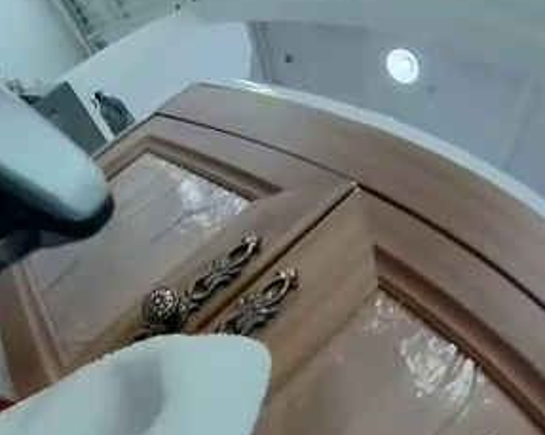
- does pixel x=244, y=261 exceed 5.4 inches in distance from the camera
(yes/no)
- Yes
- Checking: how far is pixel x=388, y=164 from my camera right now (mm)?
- I'd estimate 227 millimetres.
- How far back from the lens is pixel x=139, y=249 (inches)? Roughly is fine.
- Looks like 8 inches.
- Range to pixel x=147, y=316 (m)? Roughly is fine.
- It's 0.13 metres away.
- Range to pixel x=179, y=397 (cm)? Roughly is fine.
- About 8 centimetres.
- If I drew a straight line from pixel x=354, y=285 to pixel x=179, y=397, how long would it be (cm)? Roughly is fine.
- Estimated: 11 centimetres.
